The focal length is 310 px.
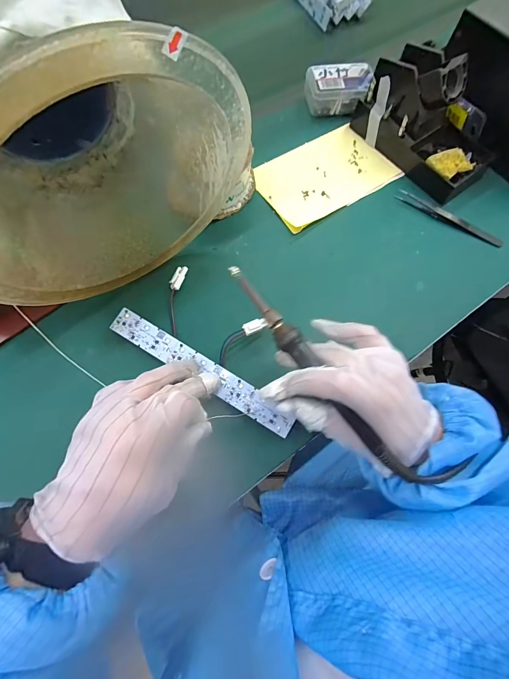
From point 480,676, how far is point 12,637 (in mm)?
225

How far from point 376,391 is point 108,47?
233mm

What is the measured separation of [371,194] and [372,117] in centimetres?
9.7

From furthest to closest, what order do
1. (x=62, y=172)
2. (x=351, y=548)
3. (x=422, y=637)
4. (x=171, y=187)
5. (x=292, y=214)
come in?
(x=292, y=214) → (x=171, y=187) → (x=62, y=172) → (x=351, y=548) → (x=422, y=637)

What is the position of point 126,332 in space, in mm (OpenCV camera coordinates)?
(-122, -7, 299)

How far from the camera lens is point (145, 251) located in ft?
1.020

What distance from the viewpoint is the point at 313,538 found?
26.4cm

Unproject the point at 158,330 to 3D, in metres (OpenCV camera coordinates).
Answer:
(-0.092, -0.008, 0.299)

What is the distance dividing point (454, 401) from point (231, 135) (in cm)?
27.5

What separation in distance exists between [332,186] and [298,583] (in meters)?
0.396

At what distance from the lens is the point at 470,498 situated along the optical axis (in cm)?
21.9

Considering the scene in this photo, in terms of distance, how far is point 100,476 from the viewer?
0.656ft

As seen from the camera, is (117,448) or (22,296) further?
(22,296)

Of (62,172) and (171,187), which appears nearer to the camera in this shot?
(62,172)

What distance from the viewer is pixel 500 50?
1.100 ft

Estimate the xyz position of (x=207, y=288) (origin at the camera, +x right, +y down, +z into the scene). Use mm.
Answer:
(-50, -55, 333)

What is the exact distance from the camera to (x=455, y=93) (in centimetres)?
33.2

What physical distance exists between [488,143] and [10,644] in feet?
1.986

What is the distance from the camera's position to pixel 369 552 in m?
0.233

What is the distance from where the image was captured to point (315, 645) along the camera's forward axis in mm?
199

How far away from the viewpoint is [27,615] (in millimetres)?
163

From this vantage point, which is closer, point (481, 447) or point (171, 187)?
point (481, 447)

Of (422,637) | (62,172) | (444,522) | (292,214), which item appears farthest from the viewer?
(292,214)
